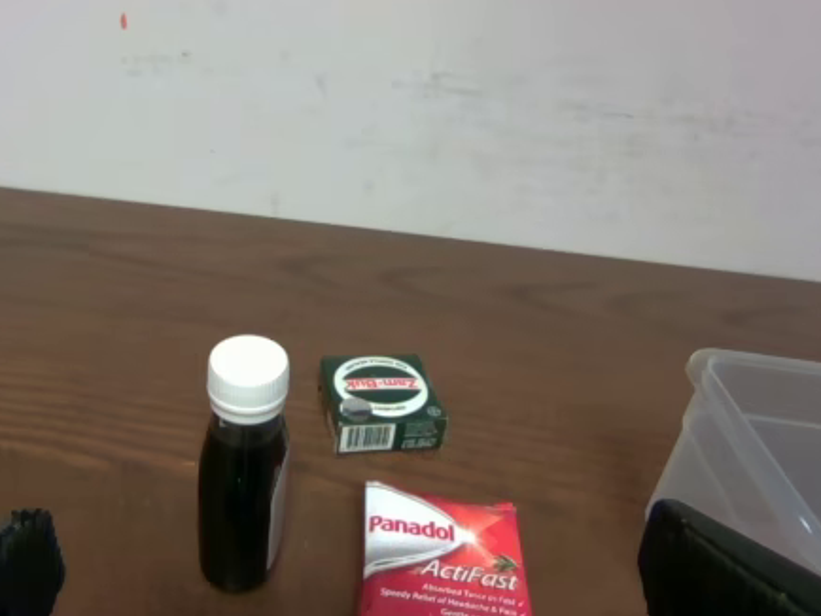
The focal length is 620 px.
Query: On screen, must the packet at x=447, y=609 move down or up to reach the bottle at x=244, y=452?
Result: Up.
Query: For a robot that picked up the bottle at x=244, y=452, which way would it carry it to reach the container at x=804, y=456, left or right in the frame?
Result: Right.
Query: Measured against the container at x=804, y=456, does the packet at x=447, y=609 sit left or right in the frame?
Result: Left.
